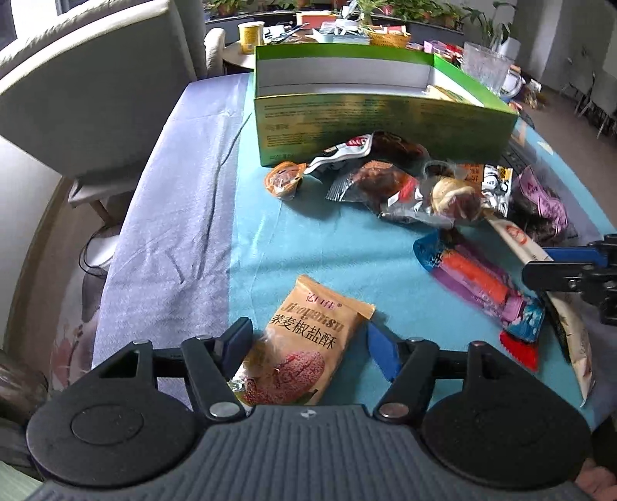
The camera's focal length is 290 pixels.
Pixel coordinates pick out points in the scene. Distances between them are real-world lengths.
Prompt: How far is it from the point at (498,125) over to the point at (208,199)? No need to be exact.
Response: 301 mm

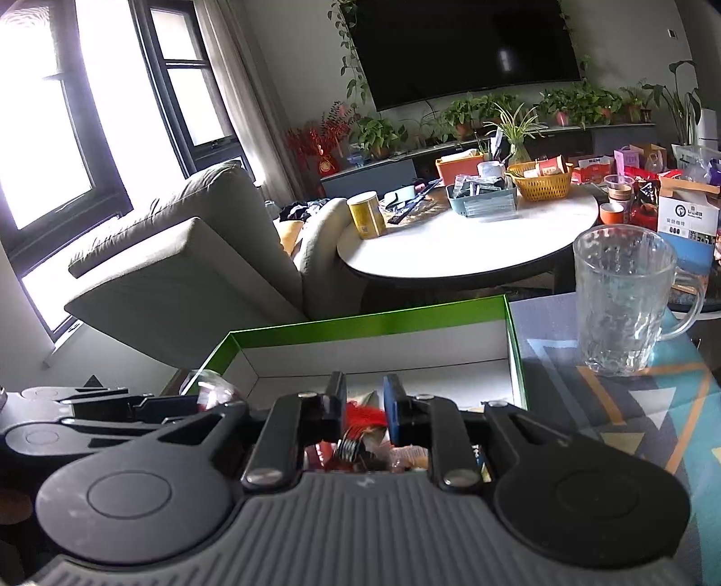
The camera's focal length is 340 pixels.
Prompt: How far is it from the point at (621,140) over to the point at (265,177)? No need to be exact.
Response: 2646 mm

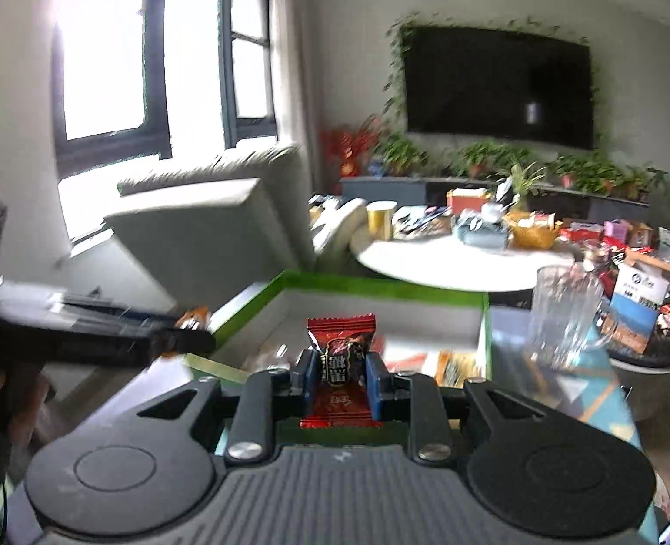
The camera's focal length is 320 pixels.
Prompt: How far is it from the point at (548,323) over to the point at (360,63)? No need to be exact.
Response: 2639 mm

